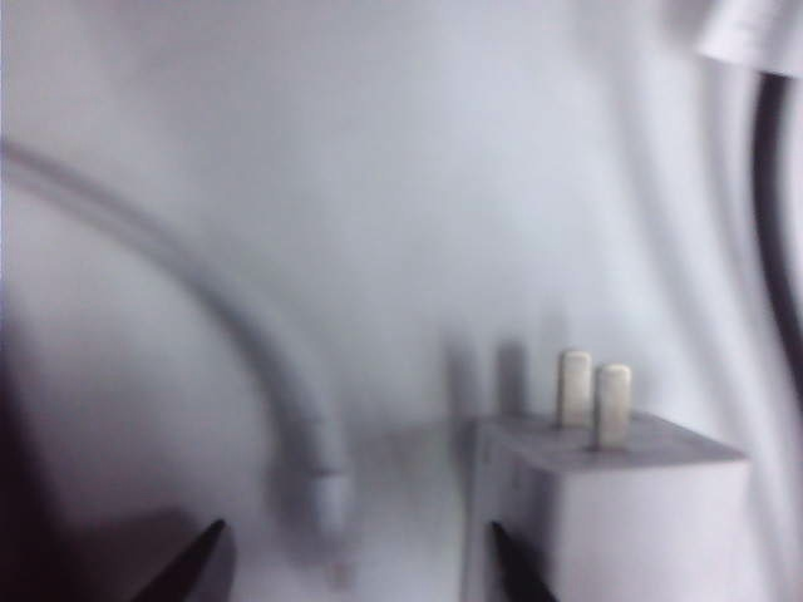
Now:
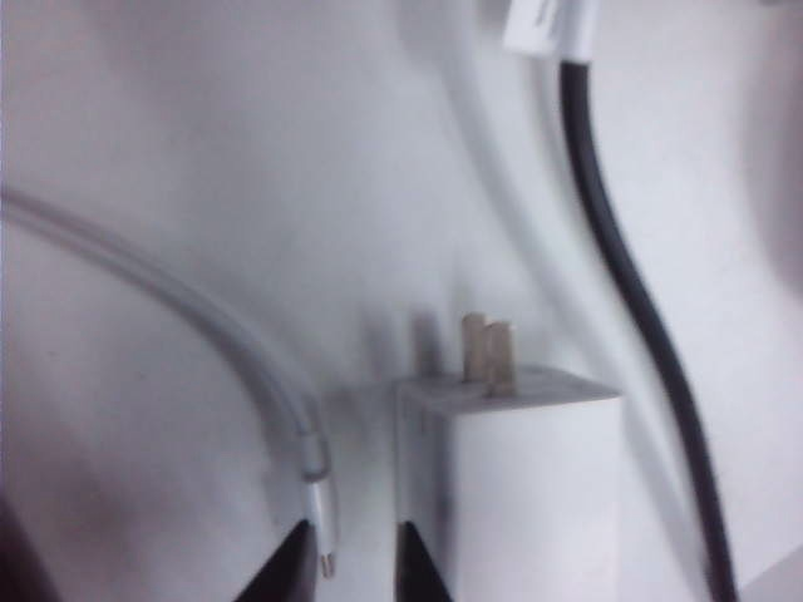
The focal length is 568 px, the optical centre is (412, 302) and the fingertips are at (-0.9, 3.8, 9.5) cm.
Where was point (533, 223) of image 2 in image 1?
[683, 255]
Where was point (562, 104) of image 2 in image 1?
[754, 125]
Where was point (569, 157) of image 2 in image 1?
[749, 186]
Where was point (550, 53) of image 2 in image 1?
[752, 63]
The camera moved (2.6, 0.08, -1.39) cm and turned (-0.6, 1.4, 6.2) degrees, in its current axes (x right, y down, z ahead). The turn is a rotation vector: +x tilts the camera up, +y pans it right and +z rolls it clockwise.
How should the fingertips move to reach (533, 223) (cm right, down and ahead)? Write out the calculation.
Match in image 1: (683, 255)
Lens distortion: small
Without the rotation = (683, 255) rotated by (0.6, -1.4, -6.2) degrees = (660, 222)
Shift in x = 660 - 533 = 127 px
Pixels from centre = 660 - 412 = 248 px
Depth = (focal length * move right - pixels from centre * move ahead) / shift = (568 * 2.6 - 248 * (-1.39)) / 127 = (1476.8 - (-344.72)) / 127 = 1821.52 / 127 = 14.3 cm
Right of the camera = (x - centre x) * depth / focal length = (533 - 412) * 14.3 / 568 = 3.0 cm
Down from the camera = (y - centre y) * depth / focal length = (223 - 302) * 14.3 / 568 = -2.0 cm
From the fingertips = (right, down, depth) - fingertips = (3.0, -2.0, 14.3) - (-0.9, 3.8, 9.5) = (3.9, -5.8, 4.8) cm
If I closed now, would that point be between the fingertips? no
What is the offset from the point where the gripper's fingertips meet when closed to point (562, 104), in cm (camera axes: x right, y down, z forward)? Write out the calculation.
Match in image 1: (754, 125)
Lens distortion: small
Without the rotation = (754, 125) rotated by (0.6, -1.4, -6.2) degrees = (716, 86)
Shift in x = 716 - 562 = 154 px
Pixels from centre = 716 - 412 = 304 px
Depth = (focal length * move right - pixels from centre * move ahead) / shift = (568 * 2.6 - 304 * (-1.39)) / 154 = (1476.8 - (-422.56)) / 154 = 1899.36 / 154 = 12.3 cm
Right of the camera = (x - centre x) * depth / focal length = (562 - 412) * 12.3 / 568 = 3.2 cm
Down from the camera = (y - centre y) * depth / focal length = (104 - 302) * 12.3 / 568 = -4.3 cm
From the fingertips = (right, down, depth) - fingertips = (3.2, -4.3, 12.3) - (-0.9, 3.8, 9.5) = (4.1, -8.1, 2.8) cm
If I closed now, would that point be between the fingertips? no
